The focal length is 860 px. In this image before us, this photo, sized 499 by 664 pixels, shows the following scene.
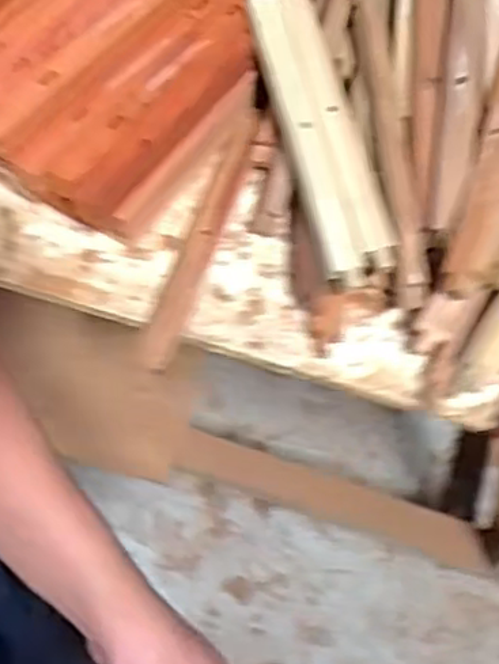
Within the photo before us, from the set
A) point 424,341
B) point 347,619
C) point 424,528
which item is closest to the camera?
point 424,341

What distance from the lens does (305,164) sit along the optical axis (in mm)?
753

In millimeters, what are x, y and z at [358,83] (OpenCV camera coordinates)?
(101, -231, 783)

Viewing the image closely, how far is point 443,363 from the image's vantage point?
0.727m

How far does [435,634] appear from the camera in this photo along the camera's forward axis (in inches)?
53.31

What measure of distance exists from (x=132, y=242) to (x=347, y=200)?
0.647 feet

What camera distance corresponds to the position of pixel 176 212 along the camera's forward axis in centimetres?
81.0

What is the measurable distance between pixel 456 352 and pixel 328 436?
0.796m

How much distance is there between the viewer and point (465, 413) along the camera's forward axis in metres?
0.730

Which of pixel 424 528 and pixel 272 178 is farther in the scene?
pixel 424 528

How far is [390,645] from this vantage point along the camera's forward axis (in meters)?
1.344

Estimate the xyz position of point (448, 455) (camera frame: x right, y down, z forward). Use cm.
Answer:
(33.8, 20.9, 148.4)

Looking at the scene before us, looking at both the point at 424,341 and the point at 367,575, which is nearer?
the point at 424,341

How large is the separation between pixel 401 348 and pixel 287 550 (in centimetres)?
73.3

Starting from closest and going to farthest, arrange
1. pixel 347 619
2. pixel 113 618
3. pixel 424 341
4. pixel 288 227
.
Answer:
pixel 113 618 < pixel 424 341 < pixel 288 227 < pixel 347 619

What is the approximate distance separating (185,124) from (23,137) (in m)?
0.142

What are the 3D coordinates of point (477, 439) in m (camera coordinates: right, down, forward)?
(0.385, 0.179, 1.466)

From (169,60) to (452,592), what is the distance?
0.974m

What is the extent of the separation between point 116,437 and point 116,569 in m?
0.758

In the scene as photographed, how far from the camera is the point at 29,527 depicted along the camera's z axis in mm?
476

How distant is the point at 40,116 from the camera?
72.7 cm

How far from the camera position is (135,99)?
2.468 feet

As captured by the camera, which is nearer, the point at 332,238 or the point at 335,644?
the point at 332,238
